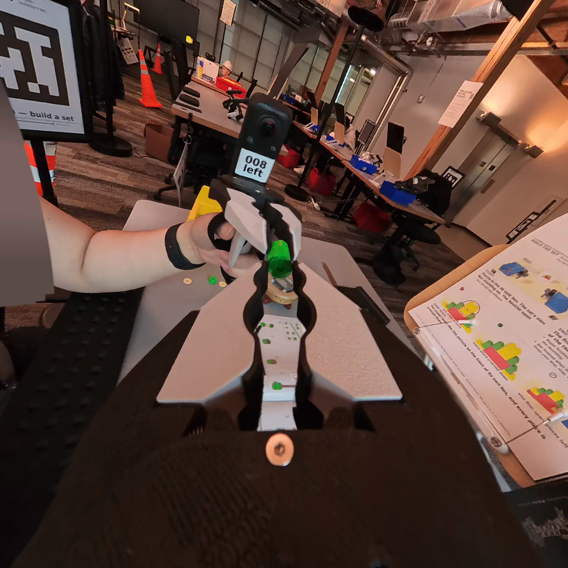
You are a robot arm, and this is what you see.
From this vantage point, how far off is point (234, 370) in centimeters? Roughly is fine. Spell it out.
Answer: seven centimetres
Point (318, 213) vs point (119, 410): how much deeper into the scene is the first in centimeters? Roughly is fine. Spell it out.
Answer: three hundred twenty-eight centimetres
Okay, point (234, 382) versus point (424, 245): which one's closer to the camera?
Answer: point (234, 382)
